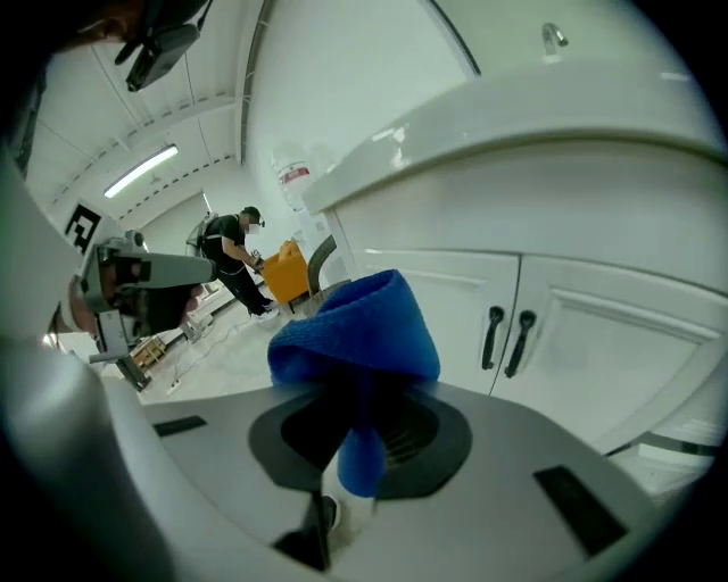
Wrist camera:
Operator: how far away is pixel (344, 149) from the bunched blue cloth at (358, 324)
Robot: Around 112.7 centimetres.
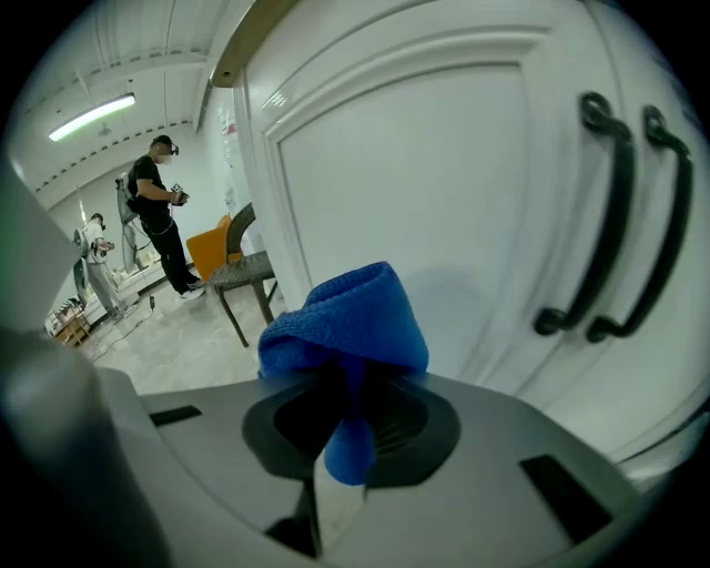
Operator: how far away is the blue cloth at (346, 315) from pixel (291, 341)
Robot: Around 3.8 centimetres.
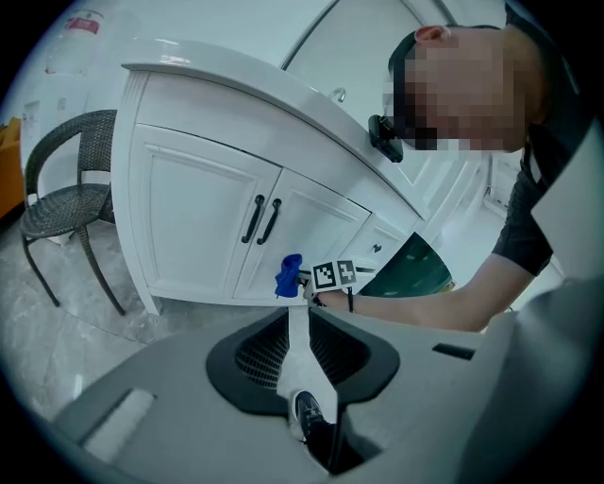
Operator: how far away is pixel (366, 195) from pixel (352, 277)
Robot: Around 22.4 centimetres.
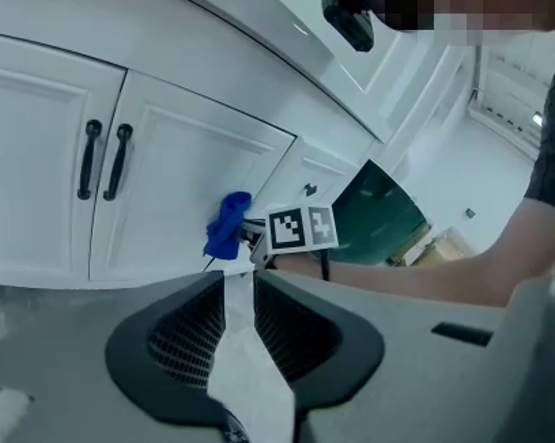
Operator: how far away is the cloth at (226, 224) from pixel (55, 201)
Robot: Around 28.4 centimetres.
